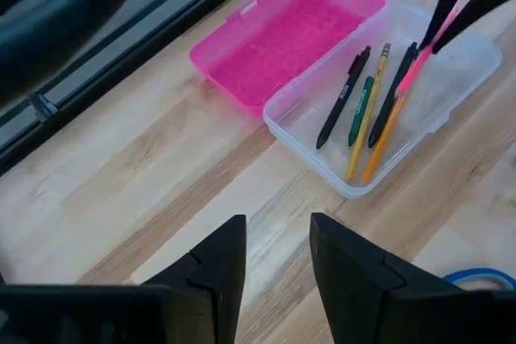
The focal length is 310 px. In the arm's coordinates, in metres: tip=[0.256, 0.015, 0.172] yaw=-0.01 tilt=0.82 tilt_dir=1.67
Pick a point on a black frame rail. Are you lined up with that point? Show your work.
Black frame rail: at (167, 17)
Spot straight below the gripper: (288, 289)
Error right in the picture ≈ -0.148 m
Error up in the picture ≈ 0.358 m
Picture right, in the arm's axes = (cos(yaw), sin(yaw)) = (cos(-0.01), sin(-0.01)) = (1.000, -0.010)
Picture up, in the arm's axes = (-sin(yaw), cos(yaw)) = (0.010, 1.000)
Move = error right · picture right + error up · picture up = -0.148 · (1.000, -0.010) + 0.358 · (0.010, 1.000) = (-0.144, 0.359) m
Goal = tip + move = (0.256, 0.015) + (-0.144, 0.359) = (0.112, 0.374) m
Length of the move = √((-0.144)² + 0.359²) = 0.387 m
Lined up (within 0.02 m)? 0.387 ≥ 0.02, so no
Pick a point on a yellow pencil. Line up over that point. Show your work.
Yellow pencil: at (354, 157)
Spot straight below the gripper: (288, 289)
Error right in the picture ≈ 0.072 m
Error up in the picture ≈ 0.120 m
Picture right, in the arm's axes = (cos(yaw), sin(yaw)) = (cos(-0.01), sin(-0.01)) = (1.000, -0.010)
Picture up, in the arm's axes = (-sin(yaw), cos(yaw)) = (0.010, 1.000)
Move = error right · picture right + error up · picture up = 0.072 · (1.000, -0.010) + 0.120 · (0.010, 1.000) = (0.073, 0.119) m
Goal = tip + move = (0.256, 0.015) + (0.073, 0.119) = (0.329, 0.134) m
Length of the move = √(0.073² + 0.119²) = 0.140 m
Already lined up (within 0.02 m)? 0.140 ≥ 0.02, so no
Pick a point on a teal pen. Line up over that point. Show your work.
Teal pen: at (360, 110)
Spot straight below the gripper: (288, 289)
Error right in the picture ≈ 0.085 m
Error up in the picture ≈ 0.175 m
Picture right, in the arm's axes = (cos(yaw), sin(yaw)) = (cos(-0.01), sin(-0.01)) = (1.000, -0.010)
Picture up, in the arm's axes = (-sin(yaw), cos(yaw)) = (0.010, 1.000)
Move = error right · picture right + error up · picture up = 0.085 · (1.000, -0.010) + 0.175 · (0.010, 1.000) = (0.087, 0.174) m
Goal = tip + move = (0.256, 0.015) + (0.087, 0.174) = (0.343, 0.189) m
Length of the move = √(0.087² + 0.174²) = 0.195 m
Already lined up (within 0.02 m)? 0.195 ≥ 0.02, so no
